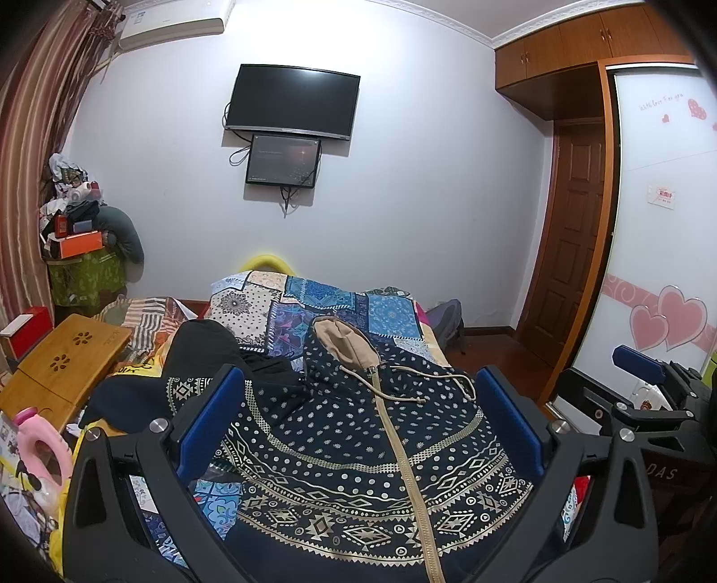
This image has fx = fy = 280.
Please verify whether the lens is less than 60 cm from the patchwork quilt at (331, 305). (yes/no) No
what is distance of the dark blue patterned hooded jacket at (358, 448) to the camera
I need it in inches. 14.1 in
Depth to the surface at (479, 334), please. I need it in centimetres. 221.3 cm
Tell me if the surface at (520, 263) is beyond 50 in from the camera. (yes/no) Yes
